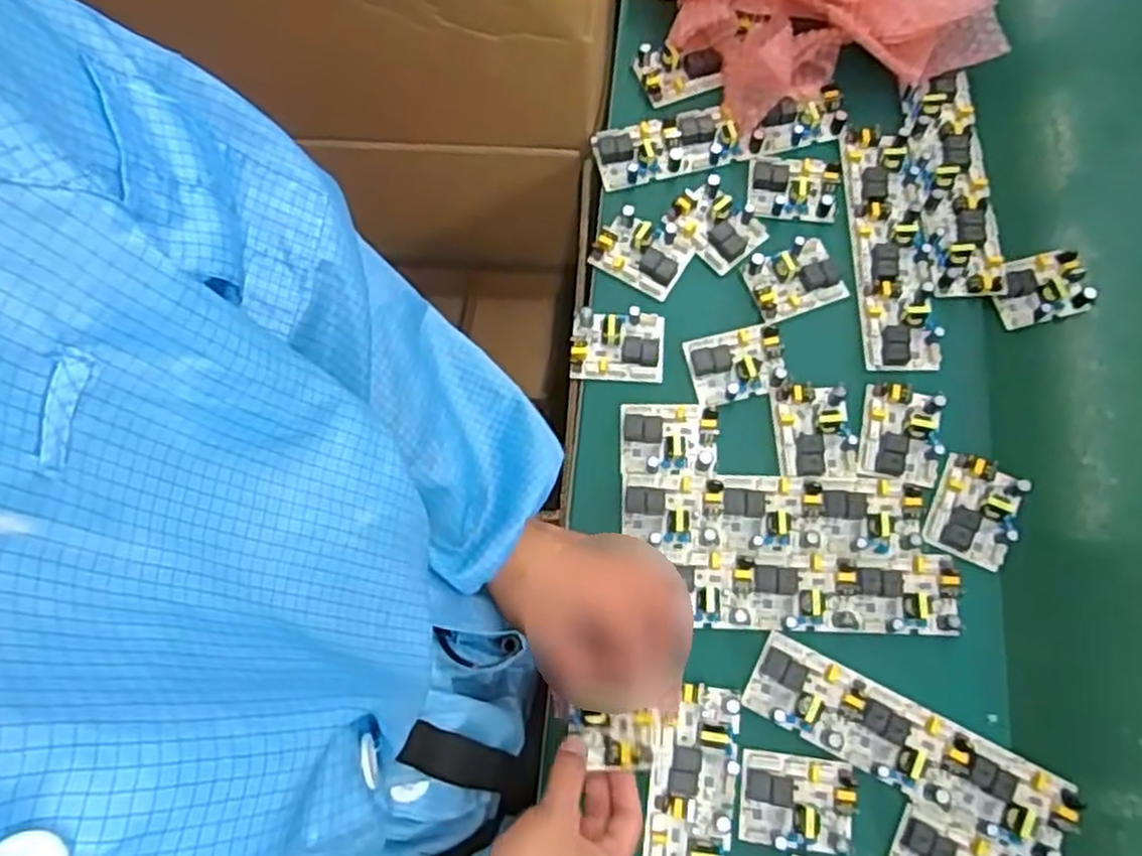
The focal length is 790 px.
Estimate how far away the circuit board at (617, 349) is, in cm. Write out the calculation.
Opposite edges: (570, 344), (663, 344)
True span ≈ 8.2 cm
Span in the image = 663 - 570 = 93 px
Distance = focal length × true span / span in the image = 790 × 8.2 / 93 = 69.7 cm
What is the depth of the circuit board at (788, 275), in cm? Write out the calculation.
Opposite edges: (750, 296), (836, 264)
True span ≈ 8.2 cm
Span in the image = √((836 - 750)² + (296 - 264)²) = 92 px
Distance = focal length × true span / span in the image = 790 × 8.2 / 92 = 70.4 cm
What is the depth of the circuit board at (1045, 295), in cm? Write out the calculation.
Opposite edges: (991, 300), (1086, 275)
True span ≈ 8.8 cm
Span in the image = √((1086 - 991)² + (300 - 275)²) = 98 px
Distance = focal length × true span / span in the image = 790 × 8.8 / 98 = 70.9 cm
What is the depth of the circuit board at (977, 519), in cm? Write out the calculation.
Opposite edges: (992, 462), (958, 558)
True span ≈ 8.2 cm
Span in the image = √((992 - 958)² + (558 - 462)²) = 102 px
Distance = focal length × true span / span in the image = 790 × 8.2 / 102 = 63.5 cm
